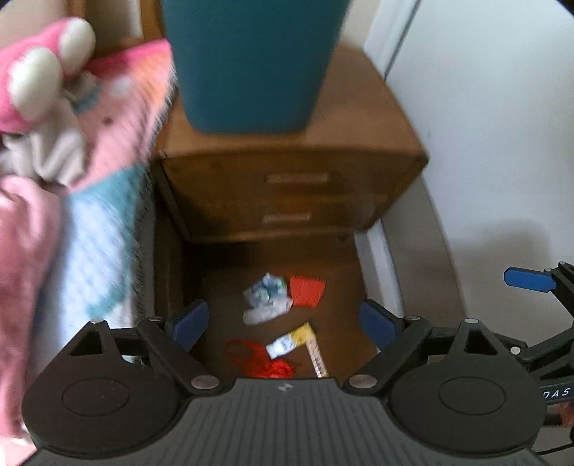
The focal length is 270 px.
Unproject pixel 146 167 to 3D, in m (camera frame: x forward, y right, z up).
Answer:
(0.376, -0.220, 0.113)

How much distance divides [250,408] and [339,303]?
803mm

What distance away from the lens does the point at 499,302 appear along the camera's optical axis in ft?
1.21

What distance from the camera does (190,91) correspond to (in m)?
0.30

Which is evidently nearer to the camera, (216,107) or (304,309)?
(216,107)

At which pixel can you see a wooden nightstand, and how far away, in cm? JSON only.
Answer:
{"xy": [287, 186], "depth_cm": 51.1}

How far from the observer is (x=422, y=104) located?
536 mm

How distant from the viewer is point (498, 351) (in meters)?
0.06

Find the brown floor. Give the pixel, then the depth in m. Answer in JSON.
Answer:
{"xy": [222, 286], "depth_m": 0.787}

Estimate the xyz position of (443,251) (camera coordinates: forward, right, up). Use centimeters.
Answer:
(53.5, 36.1, -3.0)

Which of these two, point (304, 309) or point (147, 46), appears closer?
point (147, 46)

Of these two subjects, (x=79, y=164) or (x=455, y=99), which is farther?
(x=455, y=99)

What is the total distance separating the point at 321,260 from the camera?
2.810 feet

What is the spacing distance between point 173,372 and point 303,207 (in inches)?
21.88

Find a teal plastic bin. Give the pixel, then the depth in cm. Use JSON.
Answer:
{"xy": [250, 60], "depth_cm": 25.5}

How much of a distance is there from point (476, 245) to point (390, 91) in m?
0.37

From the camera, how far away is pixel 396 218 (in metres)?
0.73

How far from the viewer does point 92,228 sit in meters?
0.29

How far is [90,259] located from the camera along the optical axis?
0.912 feet

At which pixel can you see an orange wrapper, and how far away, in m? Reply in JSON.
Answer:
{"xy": [307, 291], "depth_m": 0.814}

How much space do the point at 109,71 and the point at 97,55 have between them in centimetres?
6.7
